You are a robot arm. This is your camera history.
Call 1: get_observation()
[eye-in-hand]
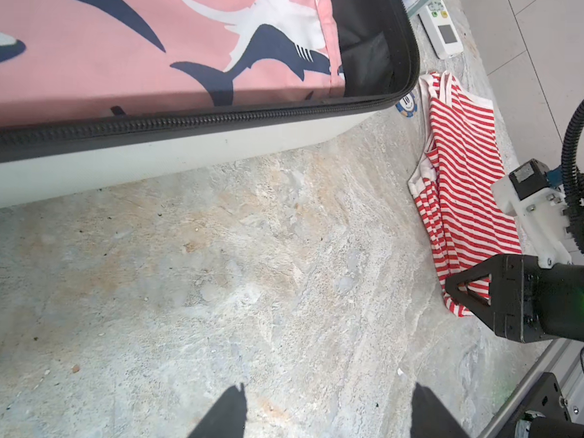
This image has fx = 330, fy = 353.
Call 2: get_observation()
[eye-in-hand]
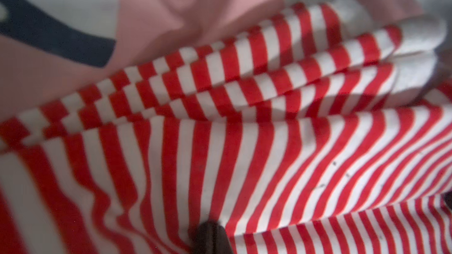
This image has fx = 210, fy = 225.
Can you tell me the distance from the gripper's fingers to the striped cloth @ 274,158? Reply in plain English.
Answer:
The striped cloth @ 274,158 is 0.045 m away.
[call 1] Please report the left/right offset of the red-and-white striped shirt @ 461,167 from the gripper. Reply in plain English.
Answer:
About 0.176 m right.
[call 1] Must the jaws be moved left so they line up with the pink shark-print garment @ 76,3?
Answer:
Yes.
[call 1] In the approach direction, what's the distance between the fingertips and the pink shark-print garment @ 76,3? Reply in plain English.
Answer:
0.118 m forward.
